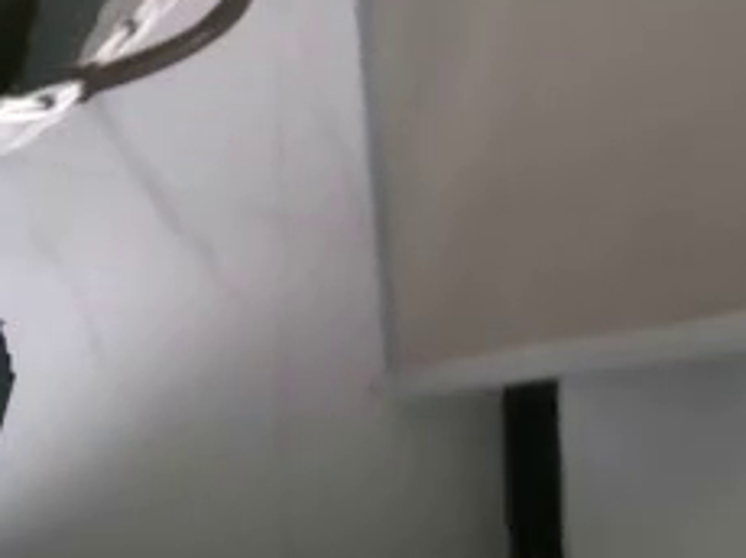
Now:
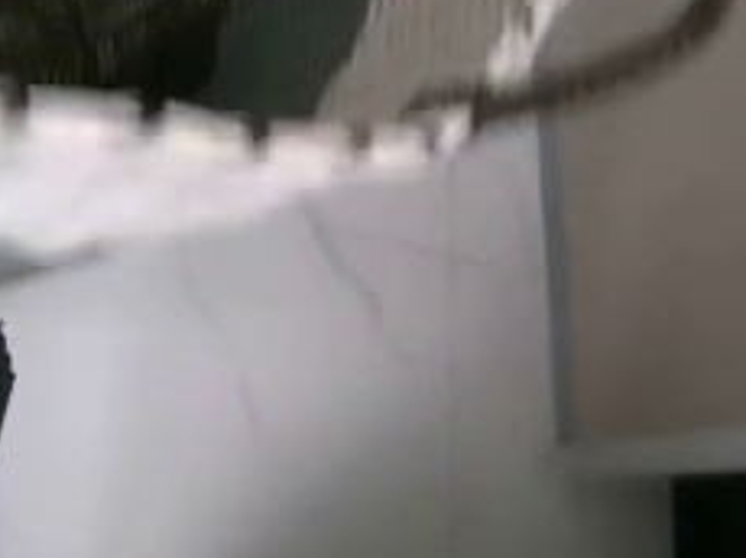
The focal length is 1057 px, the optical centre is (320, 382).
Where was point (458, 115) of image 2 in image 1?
[74, 86]
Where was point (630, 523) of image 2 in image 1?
[461, 434]
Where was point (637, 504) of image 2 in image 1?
[466, 416]
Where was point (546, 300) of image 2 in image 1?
[373, 250]
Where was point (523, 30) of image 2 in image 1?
[132, 31]
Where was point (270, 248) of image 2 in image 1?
[111, 207]
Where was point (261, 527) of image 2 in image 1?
[107, 430]
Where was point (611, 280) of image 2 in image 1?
[423, 231]
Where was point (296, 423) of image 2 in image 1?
[137, 348]
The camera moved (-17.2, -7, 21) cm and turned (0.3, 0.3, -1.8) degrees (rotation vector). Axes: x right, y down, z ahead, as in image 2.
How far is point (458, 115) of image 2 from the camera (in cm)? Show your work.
Match in image 1: (74, 86)
Lens distortion: small
Without the rotation = (74, 86) rotated by (-0.3, -0.3, 1.8) degrees = (78, 84)
Shift in x = 78 - 458 = -380 px
Pixels from centre = 78 - 320 = -242 px
Depth = (focal length * move right - pixels from centre * move ahead) / shift = (1057 * (-17.2) - (-242) * 21) / (-380) = (-18180.4 - (-5082)) / (-380) = -13098.4 / (-380) = 34.5 cm
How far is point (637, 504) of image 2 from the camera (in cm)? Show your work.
Match in image 1: (466, 416)
Lens distortion: small
Without the rotation = (466, 416) rotated by (-0.3, -0.3, 1.8) degrees = (459, 426)
Shift in x = 459 - 637 = -178 px
Pixels from centre = 459 - 320 = 139 px
Depth = (focal length * move right - pixels from centre * move ahead) / shift = (1057 * (-17.2) - 139 * 21) / (-178) = (-18180.4 - 2919) / (-178) = -21099.4 / (-178) = 118.5 cm
